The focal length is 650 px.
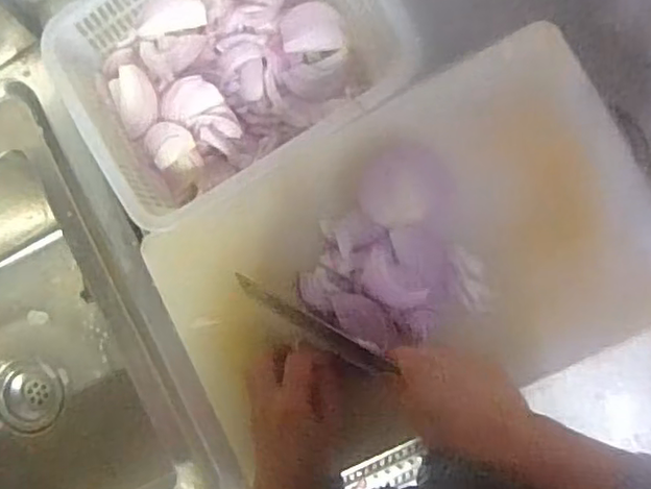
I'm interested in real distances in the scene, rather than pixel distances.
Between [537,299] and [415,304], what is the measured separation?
139 millimetres

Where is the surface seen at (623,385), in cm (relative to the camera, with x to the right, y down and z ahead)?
(59.1, 28.7, 132.8)

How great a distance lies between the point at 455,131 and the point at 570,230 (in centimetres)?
14.7

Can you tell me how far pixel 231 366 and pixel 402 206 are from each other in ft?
0.730

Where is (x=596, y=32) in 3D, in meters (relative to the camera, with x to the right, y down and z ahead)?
(0.259, -0.200, 0.690)

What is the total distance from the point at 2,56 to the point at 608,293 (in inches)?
26.42

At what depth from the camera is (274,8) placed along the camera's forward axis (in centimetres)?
67.1

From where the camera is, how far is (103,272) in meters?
0.680

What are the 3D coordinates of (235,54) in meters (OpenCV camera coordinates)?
(-0.089, -0.180, 0.651)

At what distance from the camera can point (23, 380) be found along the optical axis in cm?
91.0

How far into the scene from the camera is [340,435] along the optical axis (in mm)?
512

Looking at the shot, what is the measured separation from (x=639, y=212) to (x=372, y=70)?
277 mm

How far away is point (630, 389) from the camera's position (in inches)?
52.10

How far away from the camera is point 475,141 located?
2.214 feet

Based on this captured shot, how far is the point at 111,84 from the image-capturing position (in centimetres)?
67.0

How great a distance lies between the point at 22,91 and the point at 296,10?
31.1cm

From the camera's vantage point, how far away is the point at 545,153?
653mm

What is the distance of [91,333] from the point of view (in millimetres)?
893
